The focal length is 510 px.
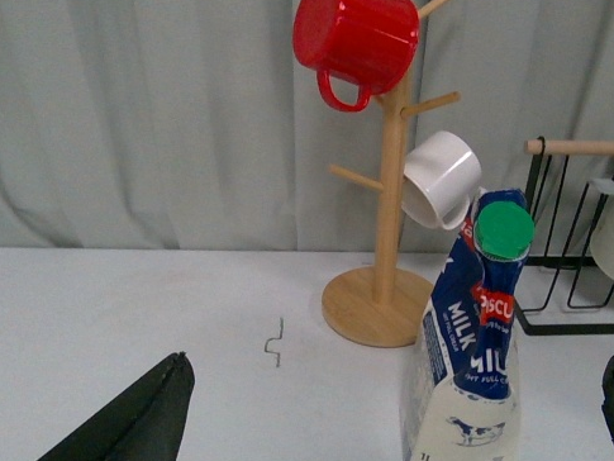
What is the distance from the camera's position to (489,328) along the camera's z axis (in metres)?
0.272

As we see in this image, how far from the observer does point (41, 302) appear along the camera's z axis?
553 mm

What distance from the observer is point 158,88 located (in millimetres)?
504

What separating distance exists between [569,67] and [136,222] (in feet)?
1.637

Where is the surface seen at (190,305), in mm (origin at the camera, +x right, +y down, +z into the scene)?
(-122, 80, 540)

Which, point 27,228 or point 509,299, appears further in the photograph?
point 27,228

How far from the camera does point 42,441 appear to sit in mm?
398

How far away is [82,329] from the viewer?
513 mm

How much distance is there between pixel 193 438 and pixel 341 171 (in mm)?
241

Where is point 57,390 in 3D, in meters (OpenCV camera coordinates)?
(-0.215, 0.139, 0.444)

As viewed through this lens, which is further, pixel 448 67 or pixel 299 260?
pixel 299 260

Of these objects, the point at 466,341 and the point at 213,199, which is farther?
the point at 213,199

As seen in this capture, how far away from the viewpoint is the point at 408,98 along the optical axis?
1.346ft

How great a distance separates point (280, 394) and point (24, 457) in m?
0.197

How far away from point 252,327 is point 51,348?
0.625 feet

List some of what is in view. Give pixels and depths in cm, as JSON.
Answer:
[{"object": "milk", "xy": [467, 371], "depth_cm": 27.6}]

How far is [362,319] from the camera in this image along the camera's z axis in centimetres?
49.1

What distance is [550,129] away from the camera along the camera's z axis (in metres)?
0.519
